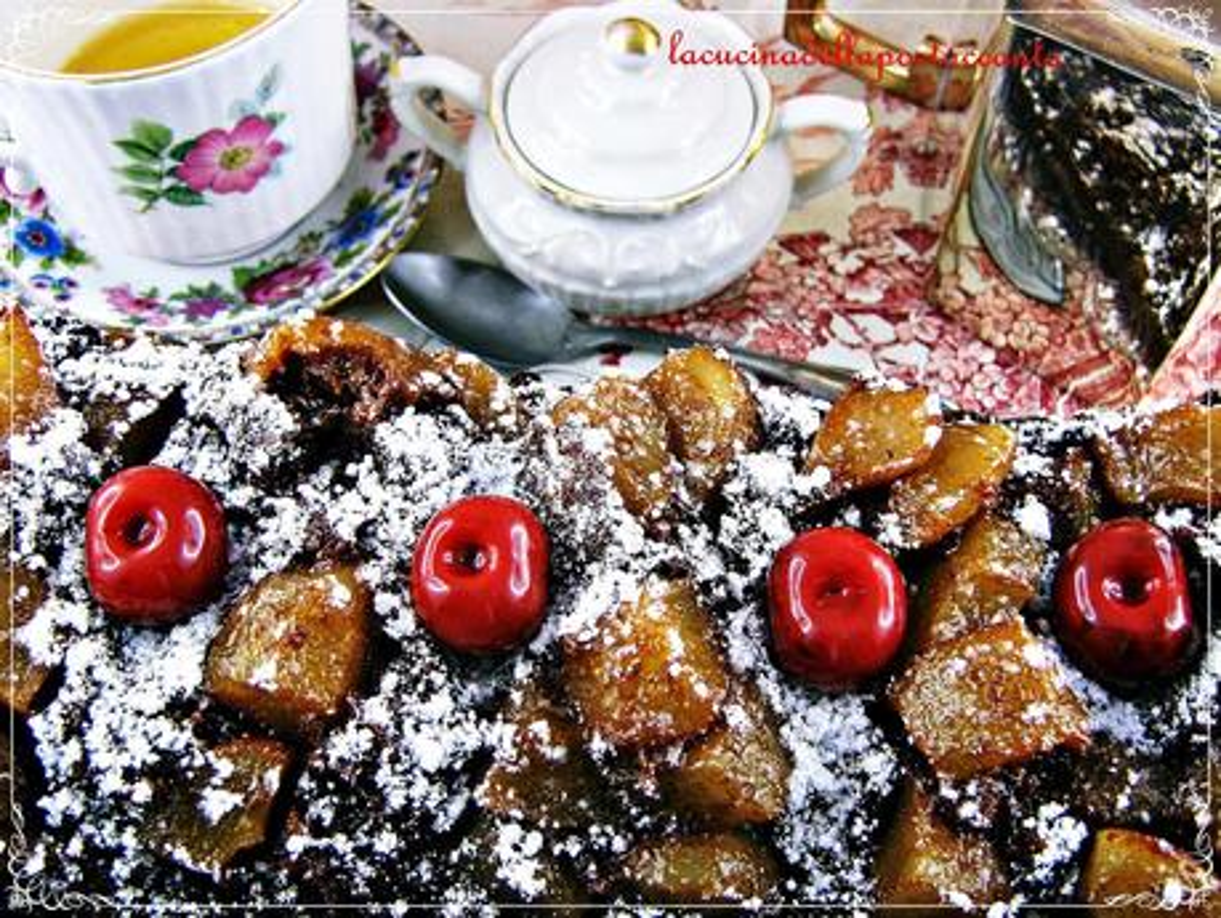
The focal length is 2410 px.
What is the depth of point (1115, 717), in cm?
40.7
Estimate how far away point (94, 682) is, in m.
0.408
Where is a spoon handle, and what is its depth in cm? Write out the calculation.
Location: (746, 357)
Edges: (581, 328), (849, 381)
Size in the image = √((849 − 581)² + (381 − 328)²) = 273 px
Real size ≈ 5.9 cm
Depth = focal length × real size / size in the image = 2410 × 5.9 / 273 = 52.1 cm
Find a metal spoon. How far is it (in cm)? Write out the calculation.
Location: (541, 323)
Edges: (381, 280), (844, 387)
Size in the image = √((844 − 381)² + (387 − 280)²) = 475 px
Real size ≈ 10.5 cm
Depth = focal length × real size / size in the image = 2410 × 10.5 / 475 = 53.3 cm
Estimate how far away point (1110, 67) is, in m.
0.483
